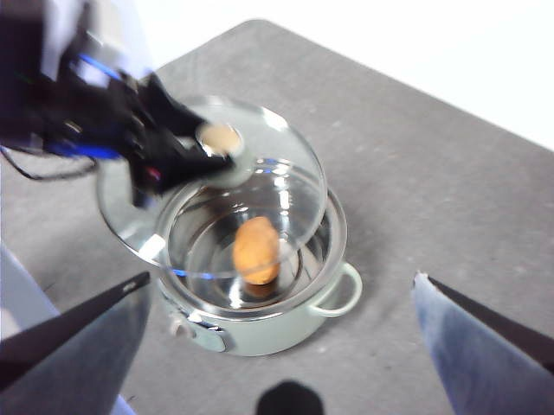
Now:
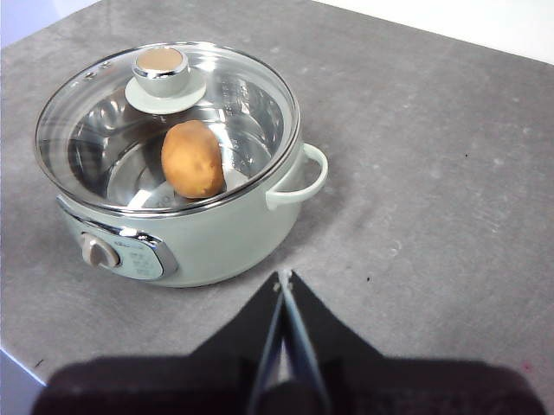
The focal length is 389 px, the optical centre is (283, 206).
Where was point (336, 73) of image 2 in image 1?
[387, 155]
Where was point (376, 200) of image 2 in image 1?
[405, 293]
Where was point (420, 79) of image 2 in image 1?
[464, 171]
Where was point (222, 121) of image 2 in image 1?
[284, 215]
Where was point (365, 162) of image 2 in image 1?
[401, 254]
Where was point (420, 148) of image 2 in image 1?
[452, 246]
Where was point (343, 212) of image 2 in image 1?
[375, 300]
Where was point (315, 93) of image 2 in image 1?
[366, 176]
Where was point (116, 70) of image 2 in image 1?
hidden
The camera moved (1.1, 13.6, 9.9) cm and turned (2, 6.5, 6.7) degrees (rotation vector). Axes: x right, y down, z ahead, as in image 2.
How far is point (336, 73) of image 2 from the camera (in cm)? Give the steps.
Same point in image 1: (387, 155)
Lens distortion: small
Corrected for the turn = (387, 155) rotated by (-2, -6.5, -6.7) degrees = (335, 161)
Shift in y = 161 - 73 = 88 px
Pixels from centre = 161 - 206 = -45 px
Depth = (focal length * move down - pixels from centre * move ahead) / shift = (389 * 13.6 - (-45) * 9.9) / 88 = (5290.4 - (-445.5)) / 88 = 5735.9 / 88 = 65.2 cm
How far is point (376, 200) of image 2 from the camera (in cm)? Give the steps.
Same point in image 1: (405, 293)
Lens distortion: small
Corrected for the turn = (405, 293) rotated by (-2, -6.5, -6.7) degrees = (369, 293)
Shift in y = 293 - 200 = 93 px
Pixels from centre = 293 - 206 = 87 px
Depth = (focal length * move down - pixels from centre * move ahead) / shift = (389 * 13.6 - 87 * 9.9) / 93 = (5290.4 - 861.3) / 93 = 4429.1 / 93 = 47.6 cm
